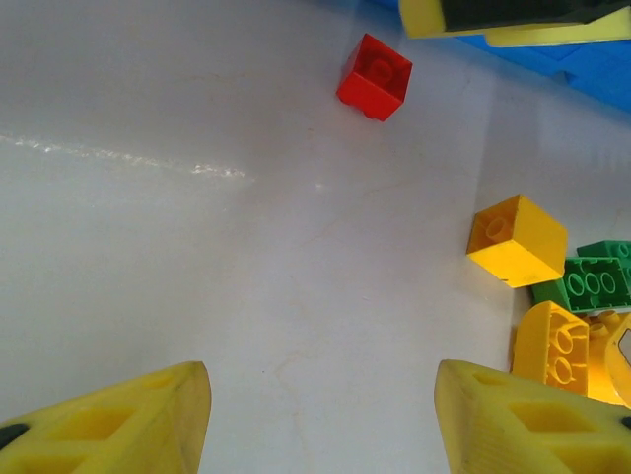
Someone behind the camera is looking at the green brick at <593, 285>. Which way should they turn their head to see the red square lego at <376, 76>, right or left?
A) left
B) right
A
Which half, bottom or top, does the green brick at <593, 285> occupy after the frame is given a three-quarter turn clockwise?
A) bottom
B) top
B
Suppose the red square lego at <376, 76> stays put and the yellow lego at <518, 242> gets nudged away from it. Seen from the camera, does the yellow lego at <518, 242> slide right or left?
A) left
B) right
B
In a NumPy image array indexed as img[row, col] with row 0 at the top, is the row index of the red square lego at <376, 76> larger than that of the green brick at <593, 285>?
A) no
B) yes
A
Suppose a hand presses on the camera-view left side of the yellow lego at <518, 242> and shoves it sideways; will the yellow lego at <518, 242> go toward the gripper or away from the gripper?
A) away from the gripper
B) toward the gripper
A
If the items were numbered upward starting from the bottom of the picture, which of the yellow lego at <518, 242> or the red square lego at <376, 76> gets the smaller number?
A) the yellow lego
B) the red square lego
A
